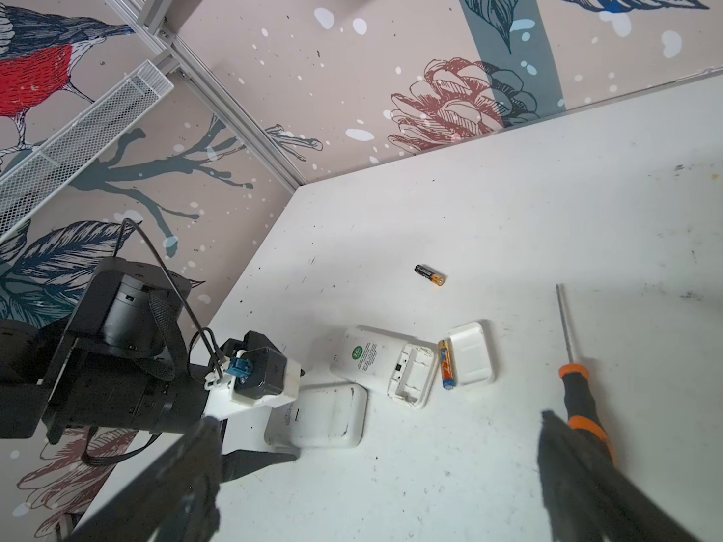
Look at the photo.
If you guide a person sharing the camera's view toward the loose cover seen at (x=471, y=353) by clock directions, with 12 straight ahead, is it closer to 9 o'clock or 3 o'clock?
3 o'clock.

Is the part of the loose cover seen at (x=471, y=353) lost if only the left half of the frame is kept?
Yes.

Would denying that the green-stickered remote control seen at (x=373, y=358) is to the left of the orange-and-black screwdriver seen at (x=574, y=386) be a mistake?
Yes.

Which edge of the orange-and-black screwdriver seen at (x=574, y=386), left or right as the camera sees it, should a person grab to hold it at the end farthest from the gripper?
Right.

